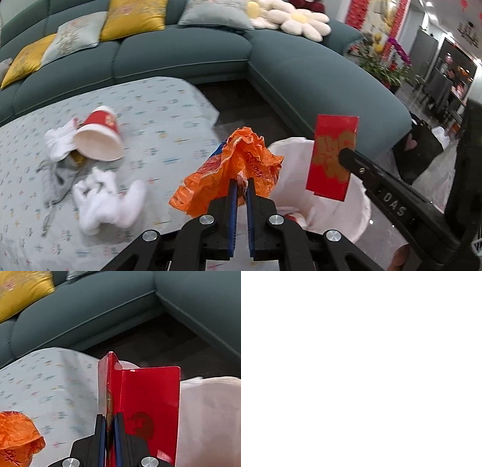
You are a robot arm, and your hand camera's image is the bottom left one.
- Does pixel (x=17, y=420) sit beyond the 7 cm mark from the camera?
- yes
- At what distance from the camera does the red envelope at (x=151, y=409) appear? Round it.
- ~13 cm
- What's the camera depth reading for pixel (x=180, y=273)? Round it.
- ~70 cm
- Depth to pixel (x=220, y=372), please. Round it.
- ~82 cm
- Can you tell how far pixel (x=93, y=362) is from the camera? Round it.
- ~53 cm
